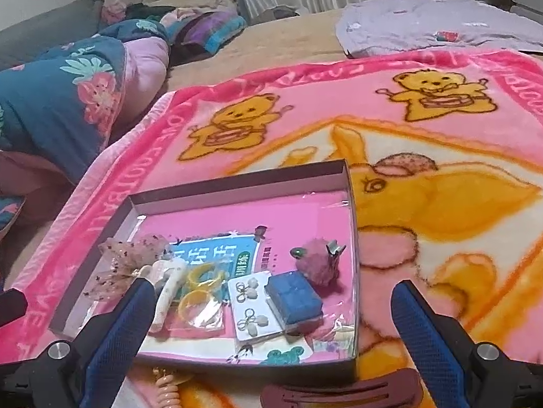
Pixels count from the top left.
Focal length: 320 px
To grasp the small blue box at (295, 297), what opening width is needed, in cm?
That'd be about 3.3 cm.
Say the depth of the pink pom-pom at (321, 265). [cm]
Close to 24.9 cm.
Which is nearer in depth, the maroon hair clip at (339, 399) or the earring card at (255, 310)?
The maroon hair clip is nearer.
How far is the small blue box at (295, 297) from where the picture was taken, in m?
About 0.236 m from the camera.
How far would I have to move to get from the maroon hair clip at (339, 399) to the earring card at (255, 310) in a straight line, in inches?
I'd say 4.1 in.
